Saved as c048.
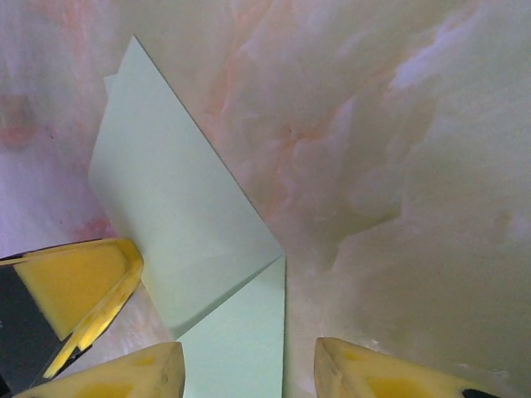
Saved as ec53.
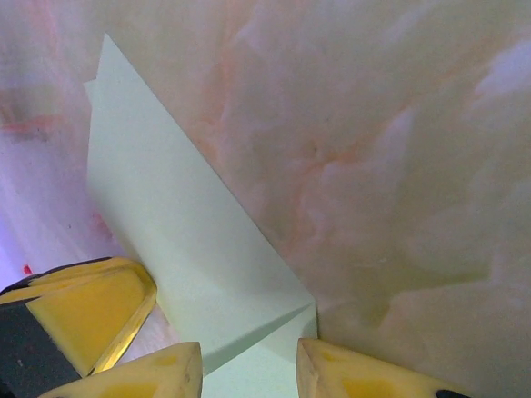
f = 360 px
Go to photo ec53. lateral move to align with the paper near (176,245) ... Left by 26 millimetres.
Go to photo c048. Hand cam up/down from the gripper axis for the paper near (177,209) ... Up.
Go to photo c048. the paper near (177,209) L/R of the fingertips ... Left.
